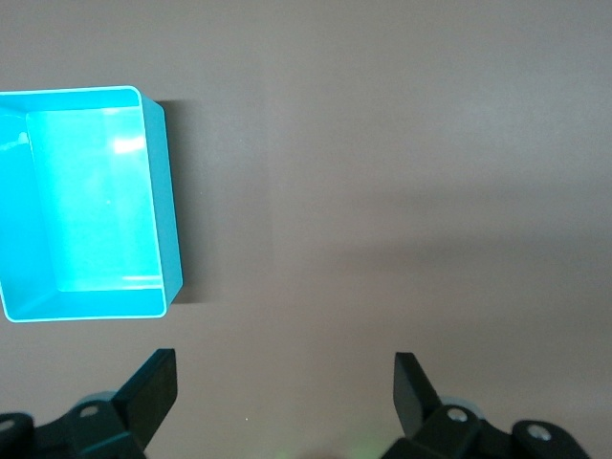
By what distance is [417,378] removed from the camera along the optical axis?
0.415 ft

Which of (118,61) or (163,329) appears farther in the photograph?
(163,329)

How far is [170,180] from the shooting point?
597 millimetres

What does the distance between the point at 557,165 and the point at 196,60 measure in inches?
23.32

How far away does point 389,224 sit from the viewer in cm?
60.9

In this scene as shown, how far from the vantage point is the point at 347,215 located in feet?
1.991

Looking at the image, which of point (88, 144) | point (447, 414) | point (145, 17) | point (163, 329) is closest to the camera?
point (447, 414)

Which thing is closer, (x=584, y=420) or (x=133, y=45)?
(x=133, y=45)

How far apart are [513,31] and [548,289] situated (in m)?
0.419

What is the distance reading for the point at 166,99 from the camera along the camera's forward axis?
0.576 m

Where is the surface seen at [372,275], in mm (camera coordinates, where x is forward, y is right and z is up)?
(627, 107, -71)

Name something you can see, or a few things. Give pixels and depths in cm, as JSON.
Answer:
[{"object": "turquoise bin", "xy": [161, 206], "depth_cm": 54.4}]

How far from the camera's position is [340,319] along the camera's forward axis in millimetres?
642

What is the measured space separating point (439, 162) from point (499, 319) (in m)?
0.296

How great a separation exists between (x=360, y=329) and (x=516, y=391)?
31.1 centimetres

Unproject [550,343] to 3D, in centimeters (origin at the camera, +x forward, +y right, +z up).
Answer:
(64.8, 42.5, -19.4)

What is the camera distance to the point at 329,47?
558 millimetres

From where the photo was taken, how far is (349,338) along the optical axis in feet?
2.130
